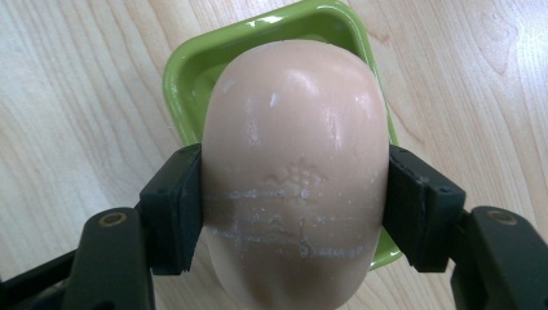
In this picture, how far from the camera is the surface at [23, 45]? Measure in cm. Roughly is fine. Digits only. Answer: 14
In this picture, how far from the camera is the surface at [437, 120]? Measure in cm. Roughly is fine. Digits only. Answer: 17
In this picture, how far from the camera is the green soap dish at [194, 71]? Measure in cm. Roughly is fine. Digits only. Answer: 13
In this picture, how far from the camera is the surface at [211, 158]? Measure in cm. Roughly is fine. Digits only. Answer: 8
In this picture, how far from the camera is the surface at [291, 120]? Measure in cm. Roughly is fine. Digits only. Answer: 7
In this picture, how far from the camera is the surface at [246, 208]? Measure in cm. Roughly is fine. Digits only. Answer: 8
